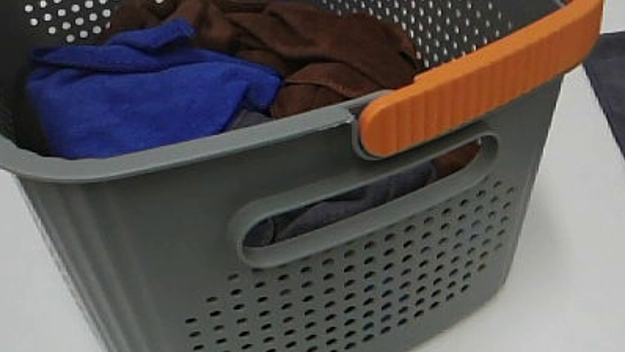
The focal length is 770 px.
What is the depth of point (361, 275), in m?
0.350
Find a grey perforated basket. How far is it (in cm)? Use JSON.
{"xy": [219, 329], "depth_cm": 33.4}
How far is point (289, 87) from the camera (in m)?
0.475
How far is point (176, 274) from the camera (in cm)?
29.8
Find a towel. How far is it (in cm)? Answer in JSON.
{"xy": [142, 91], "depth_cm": 45.9}
